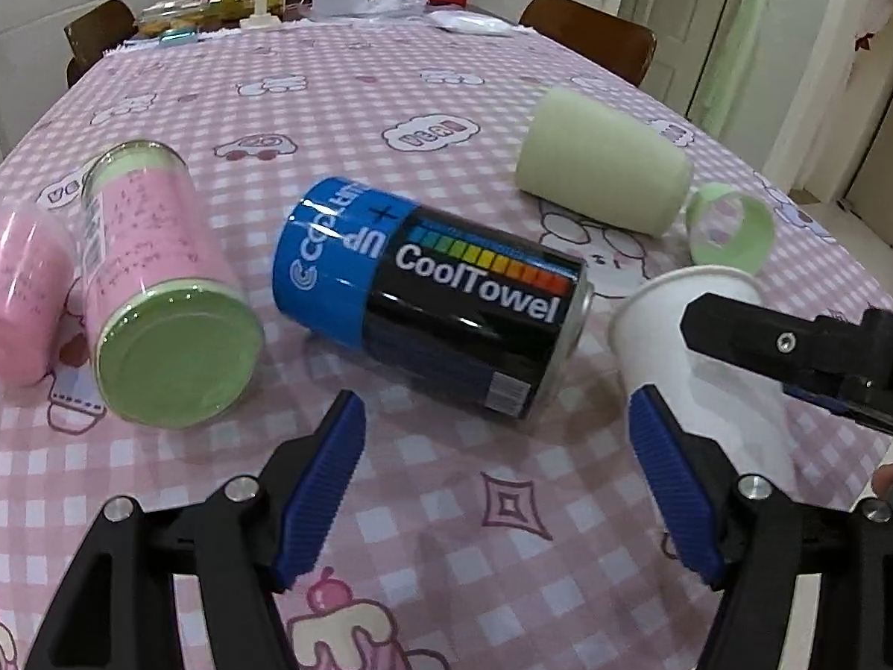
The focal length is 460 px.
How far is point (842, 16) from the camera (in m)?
1.36
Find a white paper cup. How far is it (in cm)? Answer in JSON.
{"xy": [721, 402], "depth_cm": 13.6}
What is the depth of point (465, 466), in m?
0.16
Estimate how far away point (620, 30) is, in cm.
83.2
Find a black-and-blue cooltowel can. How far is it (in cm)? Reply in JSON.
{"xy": [481, 311], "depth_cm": 14.6}
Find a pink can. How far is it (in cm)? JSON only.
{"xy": [174, 331], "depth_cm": 11.9}
